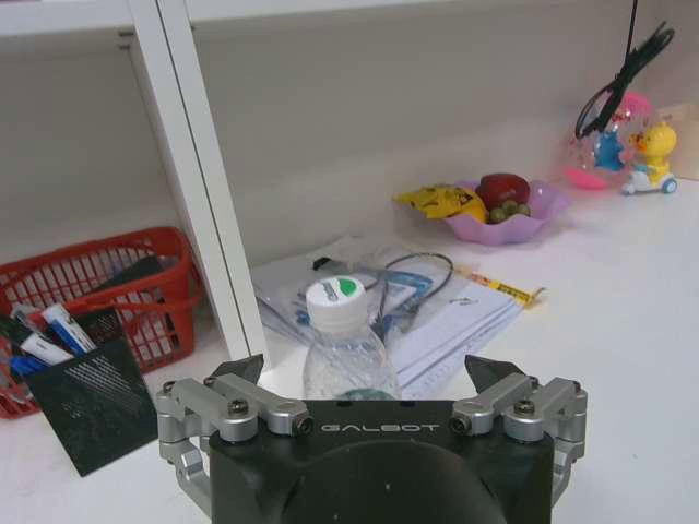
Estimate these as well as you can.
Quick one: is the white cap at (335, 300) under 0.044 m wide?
yes

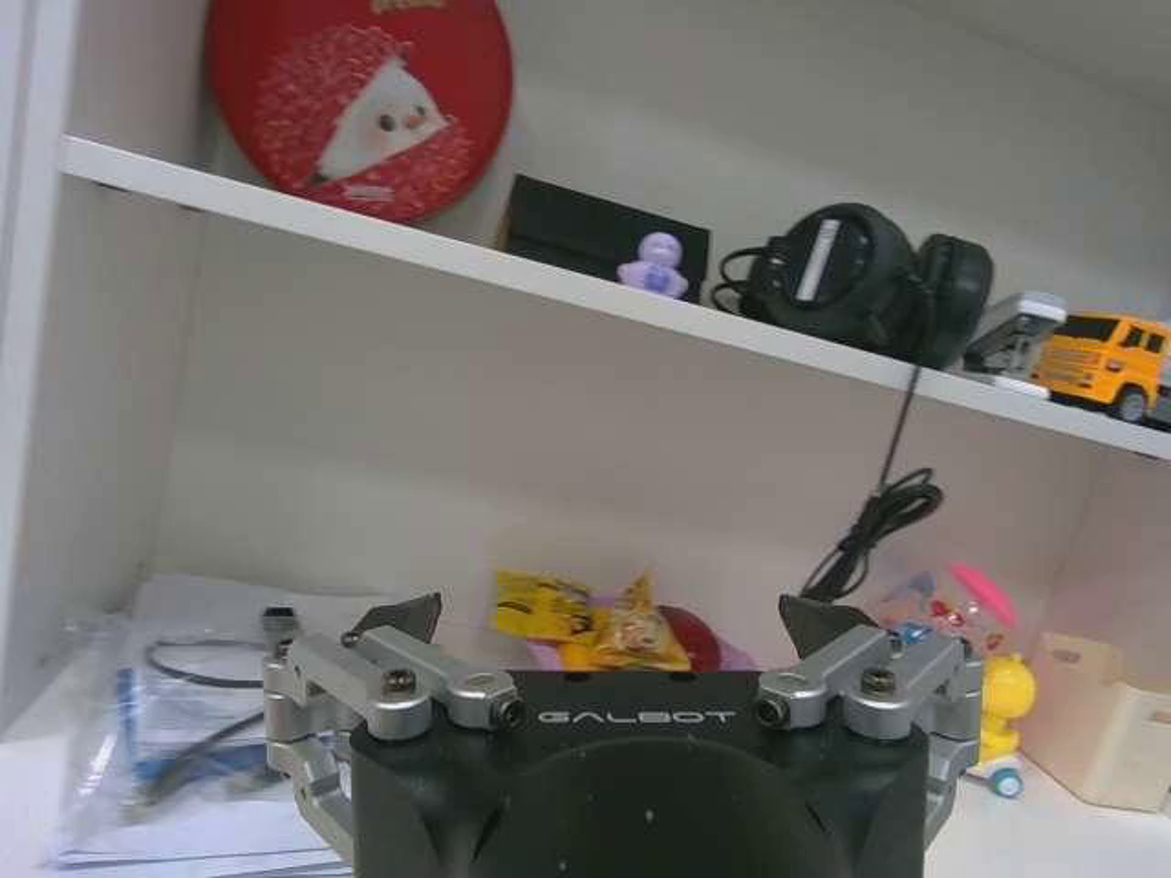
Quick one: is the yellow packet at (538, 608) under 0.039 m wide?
no

